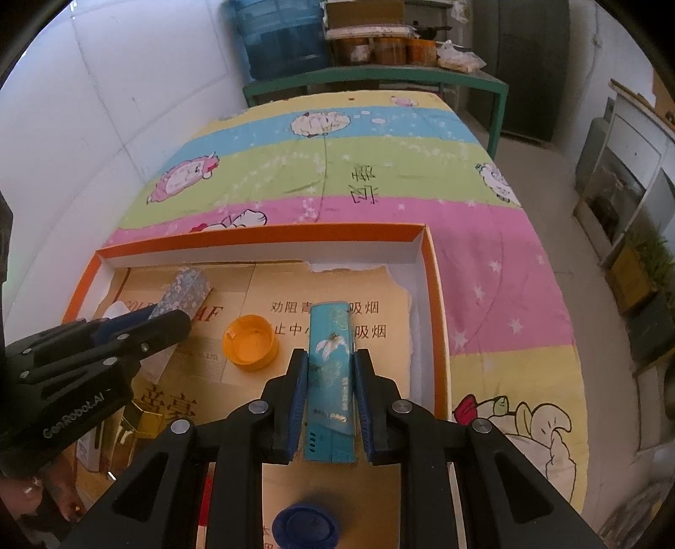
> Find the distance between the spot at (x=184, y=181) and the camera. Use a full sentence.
The spot at (x=184, y=181) lies at roughly 28.2 cm from the camera.
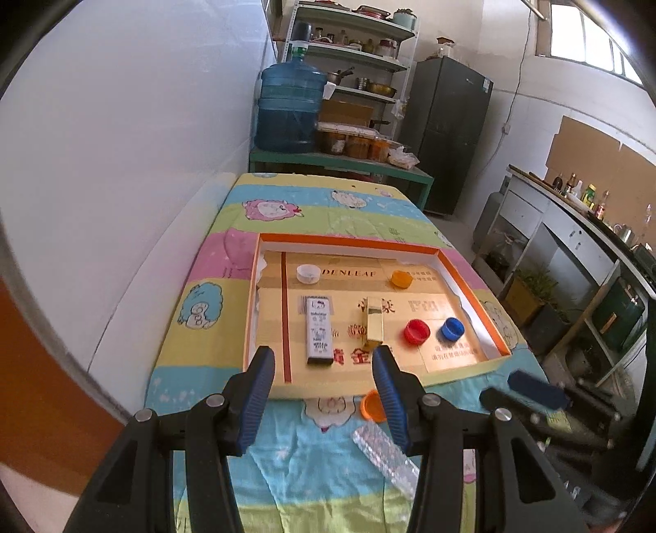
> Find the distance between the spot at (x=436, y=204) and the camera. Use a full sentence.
The spot at (x=436, y=204) lies at roughly 208.4 cm from the camera.
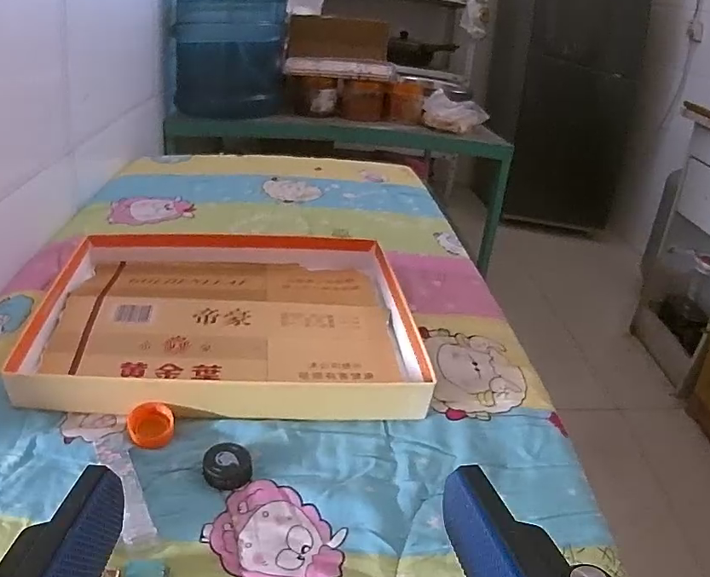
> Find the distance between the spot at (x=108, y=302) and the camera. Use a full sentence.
The spot at (x=108, y=302) lies at roughly 42.3 cm from the camera.
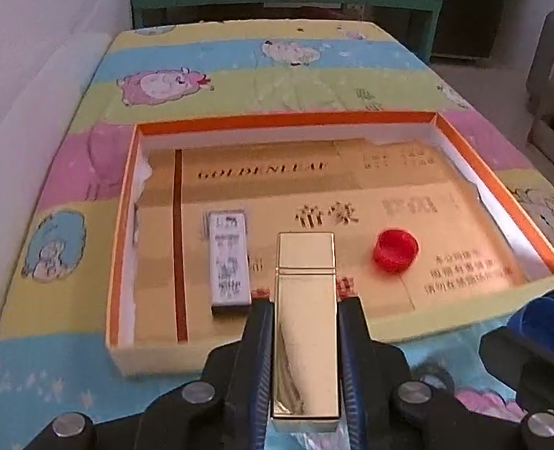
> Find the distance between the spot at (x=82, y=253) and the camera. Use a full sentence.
The spot at (x=82, y=253) lies at roughly 28.9 cm from the camera.
